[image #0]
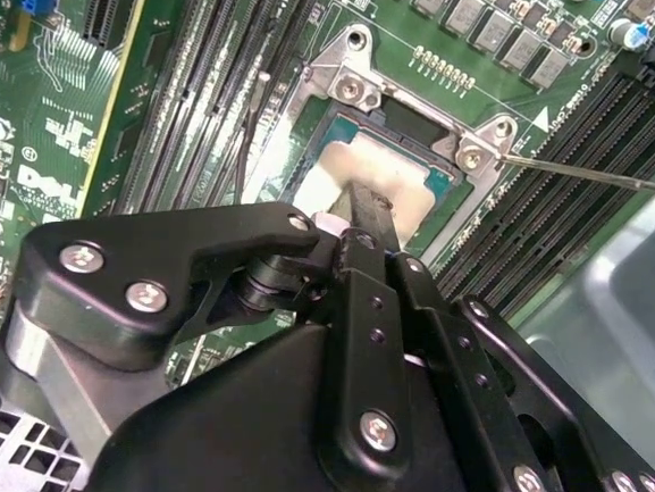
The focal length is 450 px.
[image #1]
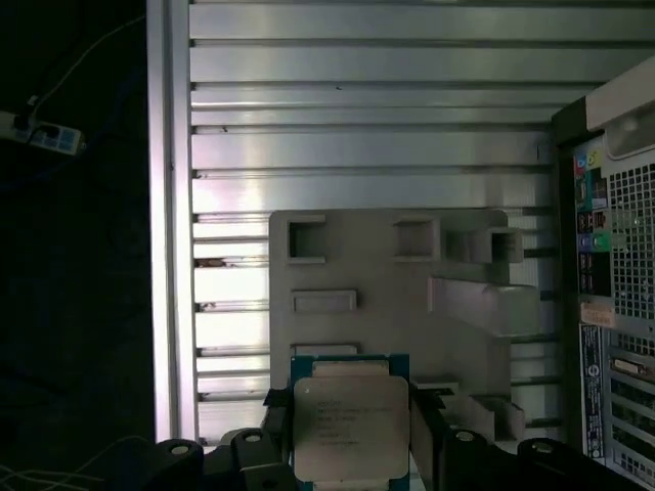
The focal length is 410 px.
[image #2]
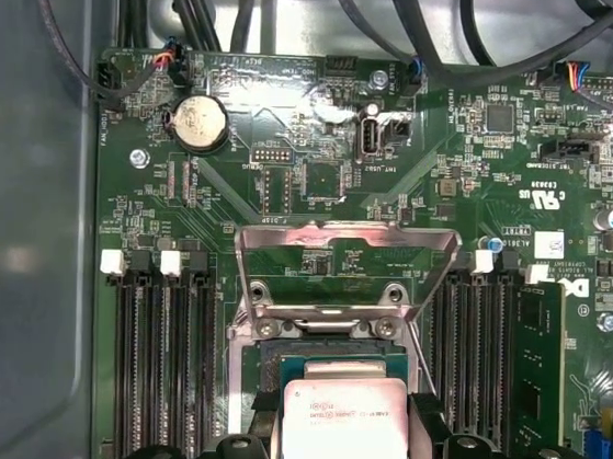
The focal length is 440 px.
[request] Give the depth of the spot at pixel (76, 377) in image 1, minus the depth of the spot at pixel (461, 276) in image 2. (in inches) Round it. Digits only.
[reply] 38
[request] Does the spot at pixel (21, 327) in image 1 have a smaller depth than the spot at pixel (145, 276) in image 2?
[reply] no
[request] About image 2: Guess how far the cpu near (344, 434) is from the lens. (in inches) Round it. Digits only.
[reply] 5
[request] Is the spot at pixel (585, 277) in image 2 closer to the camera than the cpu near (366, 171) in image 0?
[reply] no
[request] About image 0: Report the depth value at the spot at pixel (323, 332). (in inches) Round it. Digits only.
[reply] 3
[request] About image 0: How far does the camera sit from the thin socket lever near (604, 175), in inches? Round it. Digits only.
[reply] 4
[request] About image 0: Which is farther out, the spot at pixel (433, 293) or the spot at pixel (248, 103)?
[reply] spot at pixel (248, 103)
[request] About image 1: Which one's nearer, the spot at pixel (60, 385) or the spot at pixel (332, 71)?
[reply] spot at pixel (332, 71)
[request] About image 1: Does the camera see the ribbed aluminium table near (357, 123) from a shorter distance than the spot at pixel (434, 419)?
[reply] no
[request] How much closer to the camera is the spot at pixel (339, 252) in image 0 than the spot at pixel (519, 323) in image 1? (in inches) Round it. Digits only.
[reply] 4
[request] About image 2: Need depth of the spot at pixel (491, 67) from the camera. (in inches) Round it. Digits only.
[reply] 7
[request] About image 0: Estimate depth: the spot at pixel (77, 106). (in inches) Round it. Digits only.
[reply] 6
